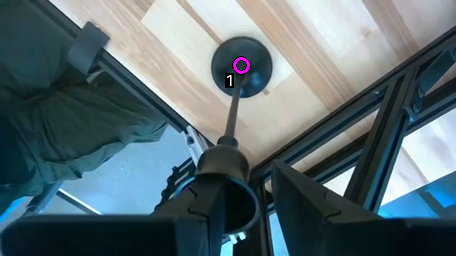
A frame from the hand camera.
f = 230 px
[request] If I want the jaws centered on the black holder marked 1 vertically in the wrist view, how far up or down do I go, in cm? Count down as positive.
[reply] -3.3
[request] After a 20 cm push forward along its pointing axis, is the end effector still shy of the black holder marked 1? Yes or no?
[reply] No
